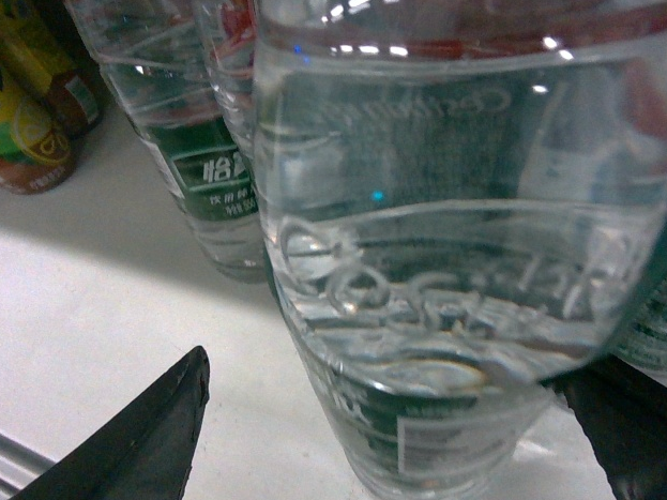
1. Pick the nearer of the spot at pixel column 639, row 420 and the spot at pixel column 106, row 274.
spot at pixel column 639, row 420
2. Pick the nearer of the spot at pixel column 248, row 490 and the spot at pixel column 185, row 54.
spot at pixel column 185, row 54
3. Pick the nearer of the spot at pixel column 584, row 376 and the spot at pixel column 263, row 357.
spot at pixel column 584, row 376
